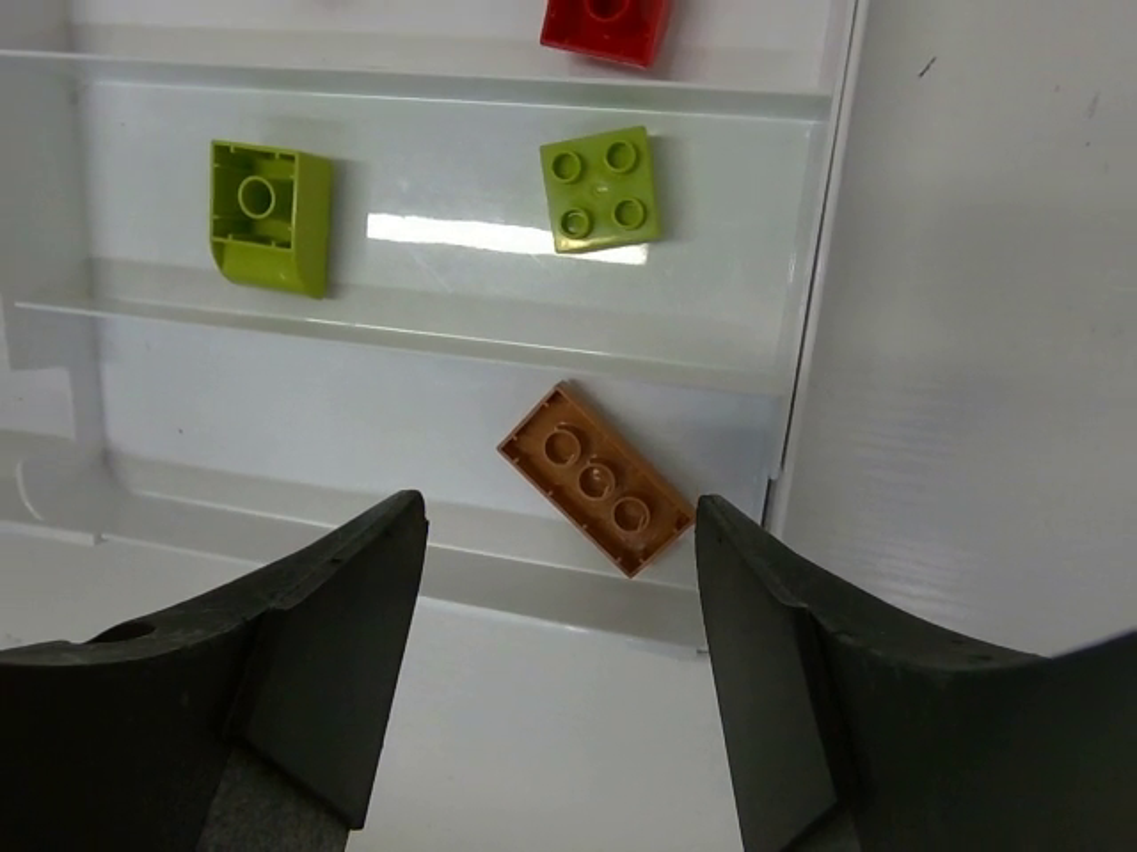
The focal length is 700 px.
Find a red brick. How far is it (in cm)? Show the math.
Pixel: (608, 27)
Opposite edges: (540, 34), (663, 34)
Apparent span = 663 - 540 = 123 px
True span ≈ 3.4 cm
Depth = focal length × true span / apparent span = 700 × 3.4 / 123 = 19.3 cm
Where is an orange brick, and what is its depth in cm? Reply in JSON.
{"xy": [596, 480], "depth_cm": 23.6}
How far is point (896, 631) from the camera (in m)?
0.078
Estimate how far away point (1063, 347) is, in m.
0.210
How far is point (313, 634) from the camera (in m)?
0.092
